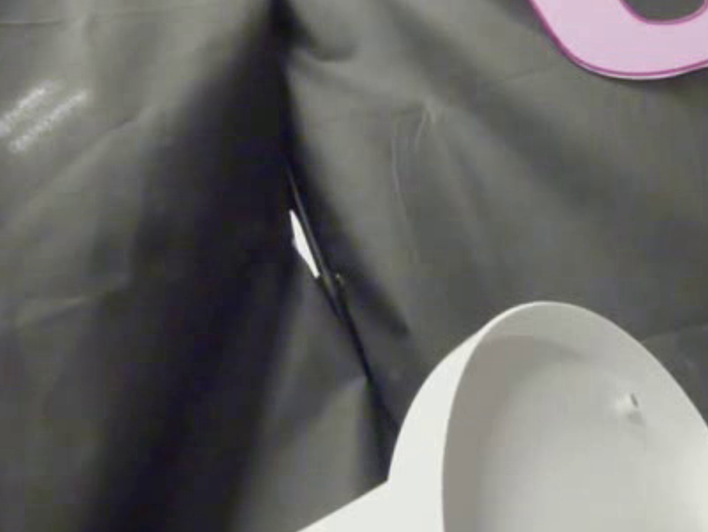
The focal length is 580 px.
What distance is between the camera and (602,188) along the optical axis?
570 millimetres

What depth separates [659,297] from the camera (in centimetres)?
53.6

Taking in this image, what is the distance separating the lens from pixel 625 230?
1.827 ft

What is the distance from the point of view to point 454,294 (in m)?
0.626

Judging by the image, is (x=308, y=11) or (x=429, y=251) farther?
(x=308, y=11)

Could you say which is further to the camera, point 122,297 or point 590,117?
point 590,117

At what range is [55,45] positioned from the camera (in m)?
0.505

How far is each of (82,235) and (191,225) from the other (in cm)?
11.2

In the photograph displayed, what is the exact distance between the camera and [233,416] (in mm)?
493

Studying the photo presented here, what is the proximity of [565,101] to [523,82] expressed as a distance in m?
0.056

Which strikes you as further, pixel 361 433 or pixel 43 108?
pixel 361 433

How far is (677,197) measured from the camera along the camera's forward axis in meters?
0.533

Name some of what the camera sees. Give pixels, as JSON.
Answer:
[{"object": "toilet lid", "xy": [599, 483]}]

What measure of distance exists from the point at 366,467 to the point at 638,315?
13.24 inches

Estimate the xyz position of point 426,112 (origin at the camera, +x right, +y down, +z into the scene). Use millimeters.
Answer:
(76, -210, 659)

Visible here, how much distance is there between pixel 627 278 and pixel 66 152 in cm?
56.0

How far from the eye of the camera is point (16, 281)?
0.392m

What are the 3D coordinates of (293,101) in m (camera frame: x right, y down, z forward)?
(-0.082, -0.242, 0.712)
